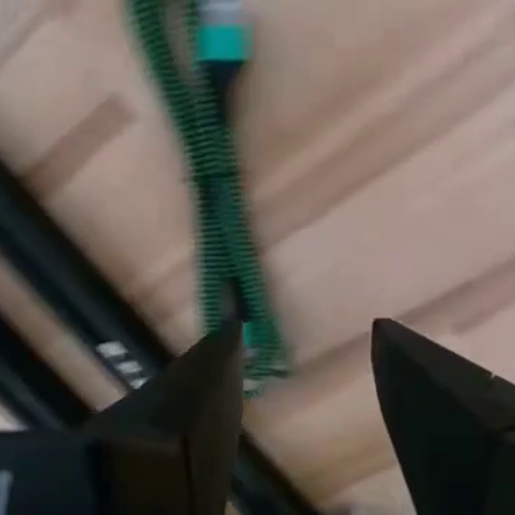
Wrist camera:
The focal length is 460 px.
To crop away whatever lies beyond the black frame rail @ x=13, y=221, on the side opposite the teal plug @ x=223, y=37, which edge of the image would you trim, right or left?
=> left
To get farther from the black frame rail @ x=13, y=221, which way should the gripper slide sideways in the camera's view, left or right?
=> right
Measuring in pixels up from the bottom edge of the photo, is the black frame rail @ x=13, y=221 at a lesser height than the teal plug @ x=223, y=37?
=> yes
